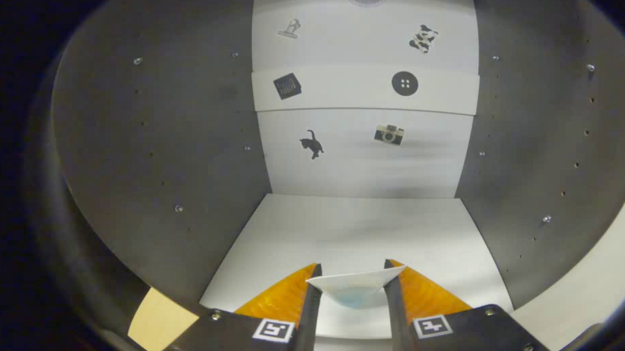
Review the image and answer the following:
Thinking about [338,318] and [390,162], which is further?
[390,162]

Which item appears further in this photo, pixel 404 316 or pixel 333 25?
pixel 333 25

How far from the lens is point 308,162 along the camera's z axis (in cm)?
37.9

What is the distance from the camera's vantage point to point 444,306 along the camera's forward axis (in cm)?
7.1

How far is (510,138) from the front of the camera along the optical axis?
179 mm

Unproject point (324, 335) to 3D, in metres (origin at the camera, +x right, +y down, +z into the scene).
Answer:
(0.002, 0.170, 0.155)

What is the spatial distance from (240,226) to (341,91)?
0.887 feet

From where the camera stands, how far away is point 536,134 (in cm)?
13.0

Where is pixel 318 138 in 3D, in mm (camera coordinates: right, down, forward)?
(9, -67, 353)

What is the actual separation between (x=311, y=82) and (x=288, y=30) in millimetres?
108

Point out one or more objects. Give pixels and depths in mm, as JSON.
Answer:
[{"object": "white back panel", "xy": [365, 170], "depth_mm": 363}]

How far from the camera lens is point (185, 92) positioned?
0.188 m

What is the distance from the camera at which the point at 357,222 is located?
1.014ft

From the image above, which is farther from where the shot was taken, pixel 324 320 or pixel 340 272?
pixel 340 272

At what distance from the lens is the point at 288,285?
11.3cm

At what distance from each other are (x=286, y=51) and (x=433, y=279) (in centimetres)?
40.4

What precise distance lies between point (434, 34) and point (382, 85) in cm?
13.0

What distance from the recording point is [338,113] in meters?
0.324
